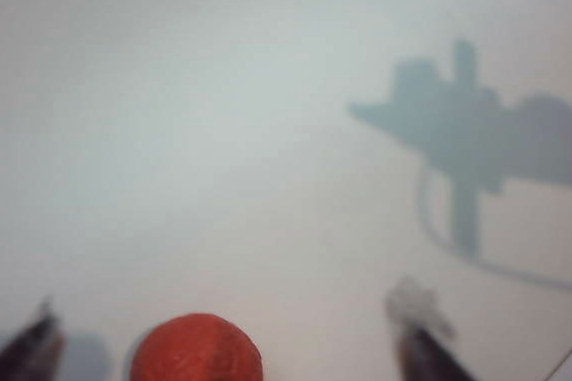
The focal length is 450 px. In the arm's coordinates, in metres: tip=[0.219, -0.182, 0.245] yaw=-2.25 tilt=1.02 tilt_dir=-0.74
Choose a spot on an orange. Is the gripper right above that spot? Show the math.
Orange: pixel (198, 353)
Going straight down, the gripper lands at: (219, 376)
Offset right in the image ≈ -0.012 m
Offset up in the image ≈ 0.010 m
Image right, in the arm's axes = (cos(yaw), sin(yaw)) = (cos(-2.25), sin(-2.25)) = (-0.628, -0.778)
Image up, in the arm's axes = (-sin(yaw), cos(yaw)) = (0.778, -0.628)
Move = offset right × image right + offset up × image up = -0.012 × (-0.628, -0.778) + 0.010 × (0.778, -0.628) = (0.015, 0.003) m
Goal = tip + move = (0.219, -0.182) + (0.015, 0.003) = (0.234, -0.179) m
Length of the move = √(0.015² + 0.003²) = 0.015 m
Lined up (within 0.02 m)? 0.015 < 0.02, so yes
